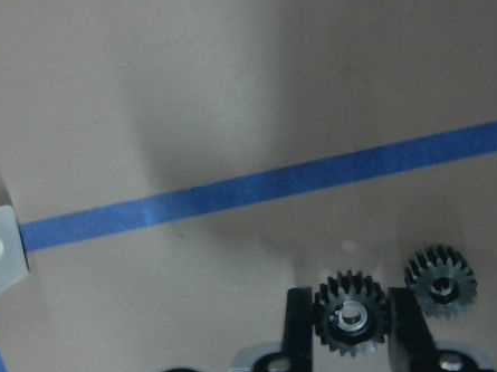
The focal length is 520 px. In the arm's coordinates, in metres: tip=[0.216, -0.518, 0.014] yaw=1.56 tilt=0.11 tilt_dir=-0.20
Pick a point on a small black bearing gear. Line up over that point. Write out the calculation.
Small black bearing gear: at (351, 325)
Going straight down, the gripper lands at: (349, 320)
Offset right in the image ≈ 0.000 m
Offset up in the image ≈ 0.006 m
Image right, in the arm's axes = (cos(yaw), sin(yaw)) = (cos(1.56), sin(1.56)) = (0.011, 1.000)
Image up, in the arm's axes = (-sin(yaw), cos(yaw)) = (-1.000, 0.011)
Move = offset right × image right + offset up × image up = 0.000 × (0.011, 1.000) + 0.006 × (-1.000, 0.011) = (-0.006, 0.000) m
Goal = tip + move = (0.216, -0.518) + (-0.006, 0.000) = (0.210, -0.518) m
Distance to move = √((-0.006)² + 0.000²) = 0.006 m
Lined up already (within 0.02 m)? 0.006 < 0.02, so yes
